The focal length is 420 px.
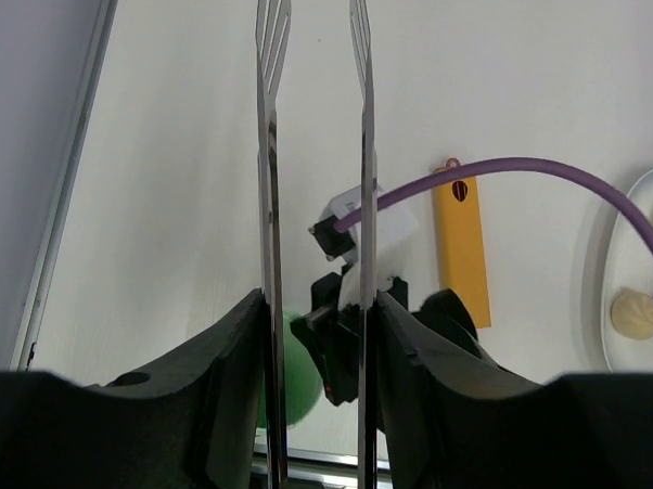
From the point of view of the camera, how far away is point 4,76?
0.43 m

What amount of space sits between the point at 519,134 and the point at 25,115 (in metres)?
0.60

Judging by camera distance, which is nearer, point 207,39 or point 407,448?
point 407,448

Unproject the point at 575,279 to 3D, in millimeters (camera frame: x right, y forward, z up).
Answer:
(327, 550, -46)

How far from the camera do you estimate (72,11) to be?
1.692ft

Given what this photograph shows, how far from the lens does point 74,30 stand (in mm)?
524

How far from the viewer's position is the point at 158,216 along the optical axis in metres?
0.52

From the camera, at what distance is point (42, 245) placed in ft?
1.69

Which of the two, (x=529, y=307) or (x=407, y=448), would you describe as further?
(x=529, y=307)

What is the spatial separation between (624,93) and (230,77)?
0.55 meters

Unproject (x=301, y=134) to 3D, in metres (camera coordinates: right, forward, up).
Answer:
(-0.033, 0.542, 0.140)

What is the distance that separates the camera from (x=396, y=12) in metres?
0.57

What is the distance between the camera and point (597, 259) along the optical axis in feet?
1.82

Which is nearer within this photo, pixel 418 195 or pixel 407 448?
pixel 407 448

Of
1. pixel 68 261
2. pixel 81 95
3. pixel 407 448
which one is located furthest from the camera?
pixel 81 95

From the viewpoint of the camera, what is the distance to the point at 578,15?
599 mm

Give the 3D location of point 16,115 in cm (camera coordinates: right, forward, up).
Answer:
(-33.5, 45.4, 14.0)

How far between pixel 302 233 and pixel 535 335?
0.33 metres

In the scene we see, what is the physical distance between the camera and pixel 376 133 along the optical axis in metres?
0.55

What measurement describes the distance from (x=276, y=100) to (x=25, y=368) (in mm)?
441

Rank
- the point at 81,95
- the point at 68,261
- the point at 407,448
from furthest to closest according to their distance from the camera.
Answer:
the point at 81,95, the point at 68,261, the point at 407,448

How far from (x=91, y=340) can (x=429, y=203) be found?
44.2 cm

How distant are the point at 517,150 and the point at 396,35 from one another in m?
0.23
